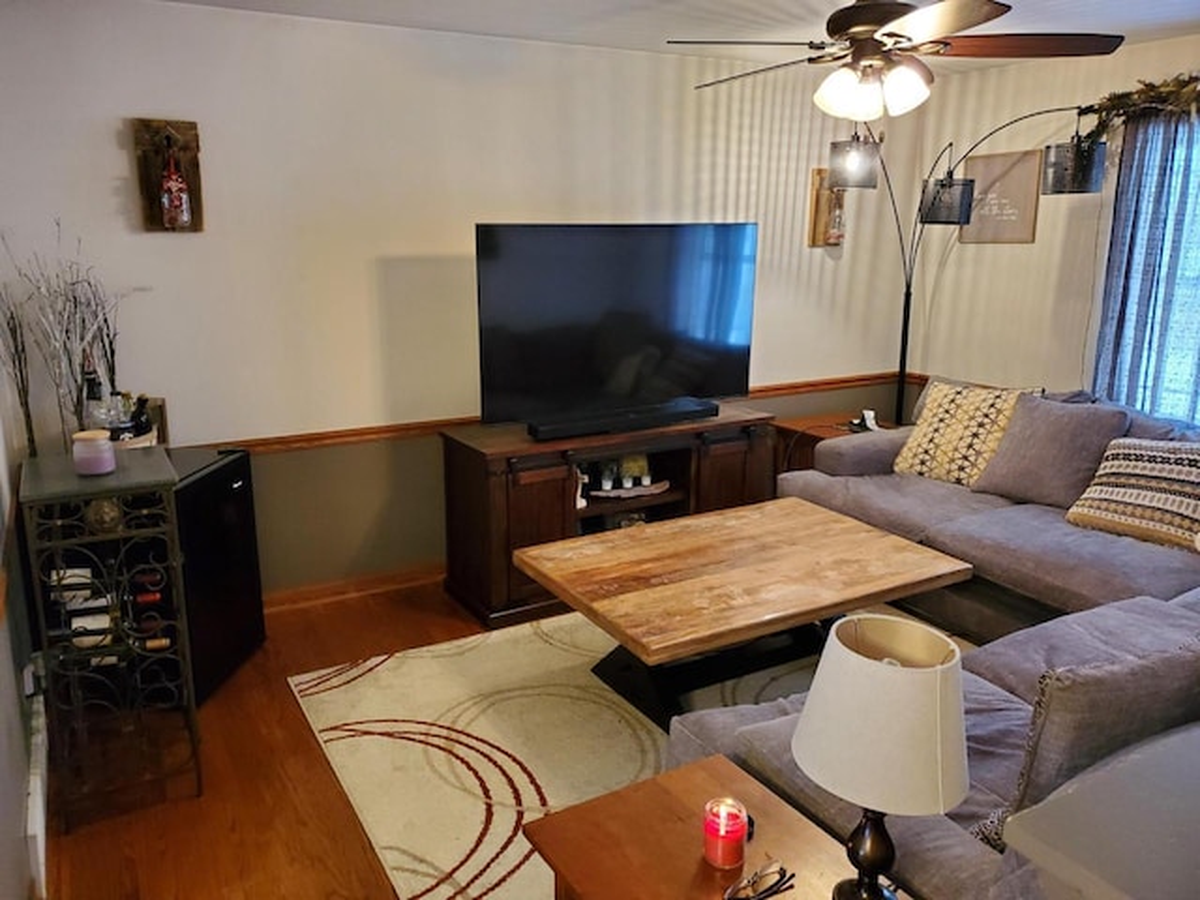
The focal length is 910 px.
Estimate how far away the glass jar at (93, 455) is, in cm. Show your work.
Edges: (93, 429), (93, 476)
Actual size ≈ 12.7 cm
Size in pixels = 476 - 429 = 47 px
Depth = focal length * actual size / size in pixels = 910 * 12.7 / 47 = 245.9 cm
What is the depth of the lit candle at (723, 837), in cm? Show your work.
Edges: (726, 796), (726, 870)
Actual size ≈ 11.7 cm
Size in pixels = 870 - 796 = 74 px
Depth = focal length * actual size / size in pixels = 910 * 11.7 / 74 = 143.9 cm
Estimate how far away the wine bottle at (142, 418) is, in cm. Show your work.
Edges: (137, 396), (144, 435)
Actual size ≈ 13.5 cm
Size in pixels = sqrt((144 - 137)^2 + (435 - 396)^2) = 40 px
Depth = focal length * actual size / size in pixels = 910 * 13.5 / 40 = 307.1 cm
